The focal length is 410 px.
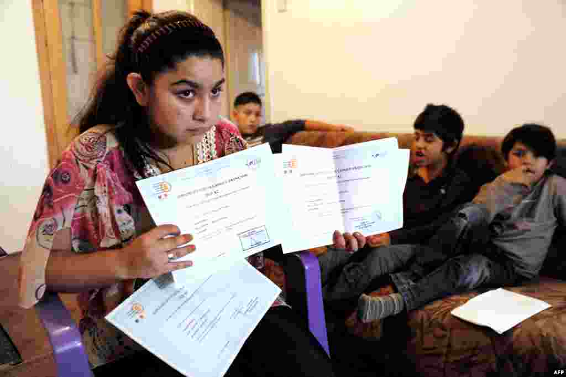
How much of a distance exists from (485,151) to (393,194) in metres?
0.93

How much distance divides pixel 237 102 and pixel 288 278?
215cm

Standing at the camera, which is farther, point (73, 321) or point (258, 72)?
point (258, 72)

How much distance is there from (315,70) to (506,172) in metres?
1.69

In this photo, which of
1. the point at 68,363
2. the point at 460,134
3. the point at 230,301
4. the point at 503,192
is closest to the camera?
the point at 68,363

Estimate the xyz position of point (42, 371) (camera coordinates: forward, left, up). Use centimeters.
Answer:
(168, 98, -74)

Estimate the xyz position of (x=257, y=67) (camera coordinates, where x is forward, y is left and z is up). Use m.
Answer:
(4.54, 0.28, 1.32)

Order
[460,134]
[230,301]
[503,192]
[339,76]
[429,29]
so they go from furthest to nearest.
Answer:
[339,76] > [429,29] > [460,134] > [503,192] > [230,301]

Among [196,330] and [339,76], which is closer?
[196,330]

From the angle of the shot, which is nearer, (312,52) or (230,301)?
(230,301)

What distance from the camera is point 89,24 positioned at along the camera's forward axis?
3.38 metres

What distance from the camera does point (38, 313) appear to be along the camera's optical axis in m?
0.76

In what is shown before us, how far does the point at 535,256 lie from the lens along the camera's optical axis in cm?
146

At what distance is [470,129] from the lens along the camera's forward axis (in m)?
2.13

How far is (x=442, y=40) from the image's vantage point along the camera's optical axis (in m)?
2.19

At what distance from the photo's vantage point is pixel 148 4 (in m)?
3.63

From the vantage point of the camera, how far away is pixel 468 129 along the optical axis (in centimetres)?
214

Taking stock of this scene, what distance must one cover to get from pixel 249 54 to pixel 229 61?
0.83 ft

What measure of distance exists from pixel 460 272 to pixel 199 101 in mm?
1090

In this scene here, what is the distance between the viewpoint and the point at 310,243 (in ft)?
3.10

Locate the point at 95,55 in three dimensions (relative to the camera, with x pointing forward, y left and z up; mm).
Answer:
(3434, 1556, 1105)

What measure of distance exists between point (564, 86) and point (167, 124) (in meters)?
1.79

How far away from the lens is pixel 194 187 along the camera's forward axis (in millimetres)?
771
